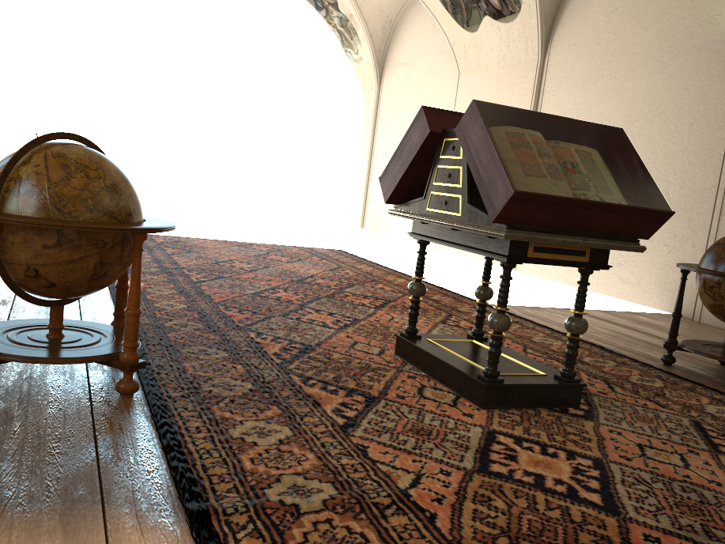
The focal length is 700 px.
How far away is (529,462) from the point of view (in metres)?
3.68

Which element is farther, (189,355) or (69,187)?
(189,355)

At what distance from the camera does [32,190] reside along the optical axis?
367cm

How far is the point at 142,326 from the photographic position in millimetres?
5571

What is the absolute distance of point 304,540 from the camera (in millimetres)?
2604

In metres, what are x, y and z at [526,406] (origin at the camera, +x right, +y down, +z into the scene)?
(1.09, 0.89, 4.63)

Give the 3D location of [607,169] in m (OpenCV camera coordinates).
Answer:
(1.58, -0.66, 4.52)

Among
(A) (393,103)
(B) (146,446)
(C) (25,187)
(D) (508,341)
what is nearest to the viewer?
(B) (146,446)

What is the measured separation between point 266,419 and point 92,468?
1032 mm

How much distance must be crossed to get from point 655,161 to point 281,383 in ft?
28.6

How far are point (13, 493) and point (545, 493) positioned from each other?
90.9 inches

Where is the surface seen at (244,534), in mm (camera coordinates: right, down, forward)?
(-438, 975, 2593)

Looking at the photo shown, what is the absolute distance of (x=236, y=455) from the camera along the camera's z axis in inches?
130

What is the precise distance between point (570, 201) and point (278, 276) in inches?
221

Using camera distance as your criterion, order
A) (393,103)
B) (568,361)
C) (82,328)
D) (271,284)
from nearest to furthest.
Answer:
1. (82,328)
2. (568,361)
3. (271,284)
4. (393,103)

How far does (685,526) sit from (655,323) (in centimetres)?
676

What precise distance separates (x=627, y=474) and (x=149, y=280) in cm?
560

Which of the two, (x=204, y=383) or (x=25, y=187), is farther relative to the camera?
(x=204, y=383)

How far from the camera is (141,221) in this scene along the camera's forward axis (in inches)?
162

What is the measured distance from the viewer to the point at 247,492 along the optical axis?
294 cm

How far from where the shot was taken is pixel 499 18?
14574 millimetres

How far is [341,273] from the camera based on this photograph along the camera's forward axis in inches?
406

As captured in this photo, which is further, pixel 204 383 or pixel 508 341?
pixel 508 341
